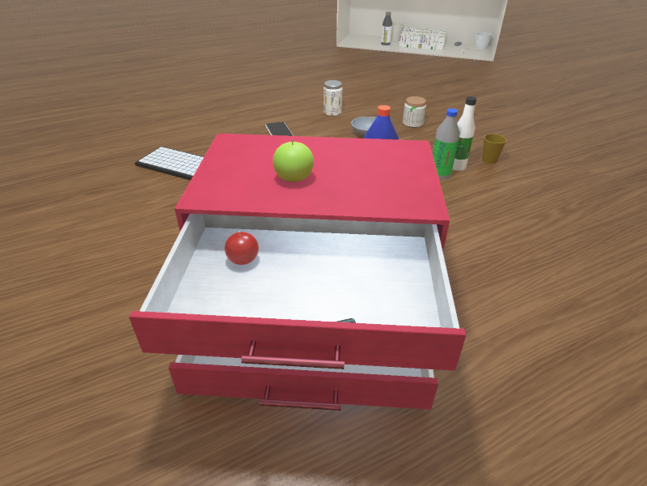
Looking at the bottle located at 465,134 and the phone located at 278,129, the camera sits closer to the bottle.
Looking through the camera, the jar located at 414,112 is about one hundred sixty-nine centimetres away.
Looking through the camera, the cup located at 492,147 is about one hundred forty-seven centimetres away.
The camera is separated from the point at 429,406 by seventy-nine centimetres.
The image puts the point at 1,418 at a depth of seventy-nine centimetres.
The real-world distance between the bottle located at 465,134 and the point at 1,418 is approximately one hundred thirty-four centimetres.
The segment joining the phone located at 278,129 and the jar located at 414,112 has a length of fifty-two centimetres.
